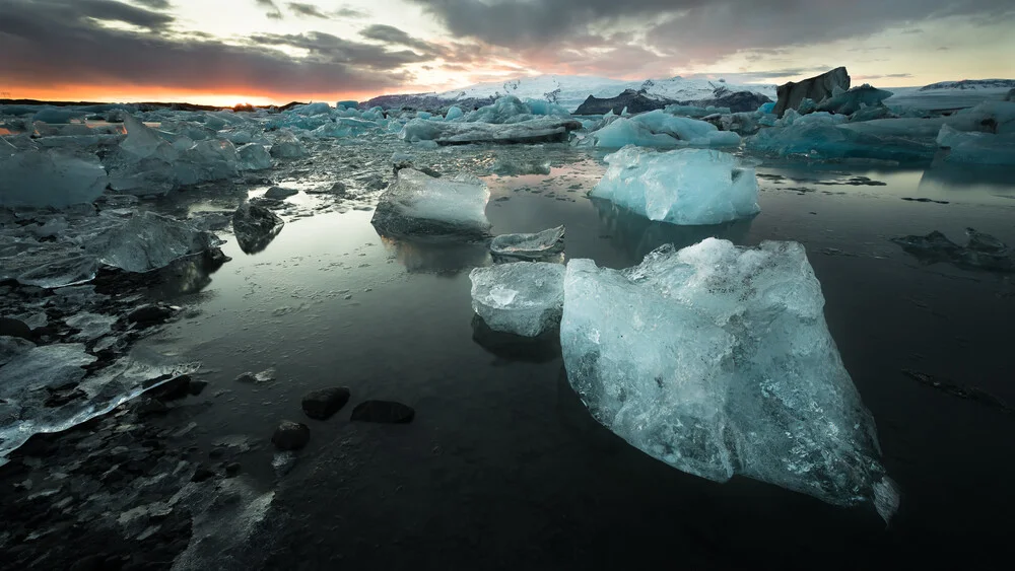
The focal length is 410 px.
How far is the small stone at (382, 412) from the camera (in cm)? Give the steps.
Endpoints: (352, 409), (415, 414)
Physical size ≈ 24.6 cm
Size in the image = √((415 − 352)² + (414 − 409)²) = 63 px
Depth = focal length × physical size ÷ size in the image = 410 × 24.6 ÷ 63 = 160.1 cm
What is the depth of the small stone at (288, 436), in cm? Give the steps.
Endpoints: (271, 436), (310, 436)
Physical size ≈ 14.1 cm
Size in the image = 310 − 271 = 39 px
Depth = focal length × physical size ÷ size in the image = 410 × 14.1 ÷ 39 = 148.2 cm
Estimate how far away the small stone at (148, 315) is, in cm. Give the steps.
Endpoints: (126, 316), (171, 311)
Physical size ≈ 26.7 cm
Size in the image = √((171 − 126)² + (316 − 311)²) = 45 px
Depth = focal length × physical size ÷ size in the image = 410 × 26.7 ÷ 45 = 243.3 cm
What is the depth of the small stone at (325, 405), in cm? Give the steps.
Endpoints: (302, 410), (350, 396)
Physical size ≈ 20.1 cm
Size in the image = √((350 − 302)² + (410 − 396)²) = 50 px
Depth = focal length × physical size ÷ size in the image = 410 × 20.1 ÷ 50 = 164.8 cm
